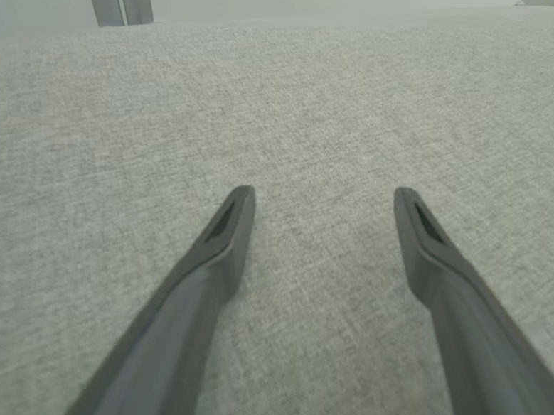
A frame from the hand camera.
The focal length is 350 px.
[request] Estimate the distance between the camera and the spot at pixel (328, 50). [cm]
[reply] approximately 20.0 centimetres
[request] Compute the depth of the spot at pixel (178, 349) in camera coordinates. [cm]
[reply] approximately 6.5 centimetres
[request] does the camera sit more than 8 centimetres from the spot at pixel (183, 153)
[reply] yes
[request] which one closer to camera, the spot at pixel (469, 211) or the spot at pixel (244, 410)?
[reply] the spot at pixel (244, 410)
